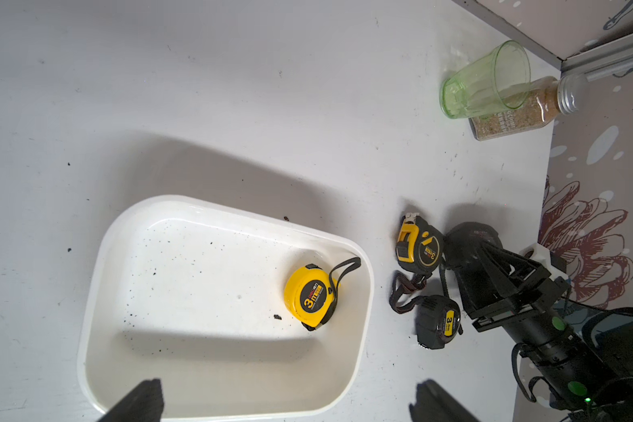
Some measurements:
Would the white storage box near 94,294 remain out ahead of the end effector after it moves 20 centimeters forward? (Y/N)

N

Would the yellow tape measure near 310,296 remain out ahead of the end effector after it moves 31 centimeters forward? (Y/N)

N

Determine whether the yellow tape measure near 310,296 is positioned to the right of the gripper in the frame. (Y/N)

Y

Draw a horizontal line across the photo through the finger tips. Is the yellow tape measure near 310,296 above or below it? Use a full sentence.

The yellow tape measure near 310,296 appears above the finger tips in the photo.

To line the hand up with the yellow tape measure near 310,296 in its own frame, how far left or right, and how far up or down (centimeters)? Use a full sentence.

It's 2 centimeters to the right and 10 centimeters down in the gripper's frame.

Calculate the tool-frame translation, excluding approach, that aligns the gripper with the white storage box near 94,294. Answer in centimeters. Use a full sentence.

It's 13 centimeters to the left and 3 centimeters down in the gripper's frame.

